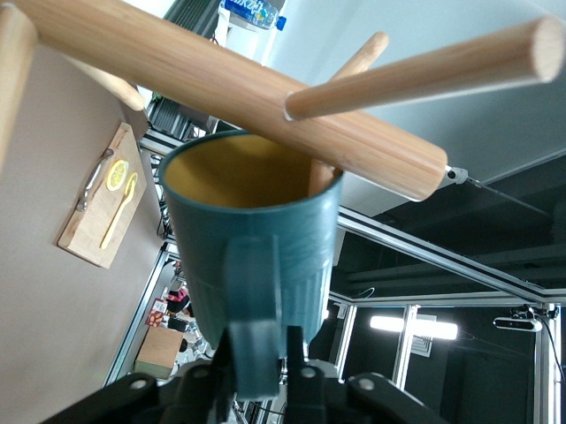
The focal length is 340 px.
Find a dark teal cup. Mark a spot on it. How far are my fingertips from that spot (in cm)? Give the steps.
Where the fingertips would meet: at (264, 345), depth: about 16.4 cm
Dark teal cup: at (254, 238), depth: about 11.6 cm
Forward = object depth - fingertip depth = 11.6 - 16.4 = -4.8 cm
Right of the fingertips: about 0.0 cm
Down from the fingertips: about -5.4 cm
Total distance = sqrt(forward^2 + right^2 + down^2) = sqrt((-4.8)^2 + 0.0^2 + (-5.4)^2) = 7.2 cm
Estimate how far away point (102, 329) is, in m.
1.12
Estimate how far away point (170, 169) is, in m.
0.14
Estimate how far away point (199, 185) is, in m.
0.16
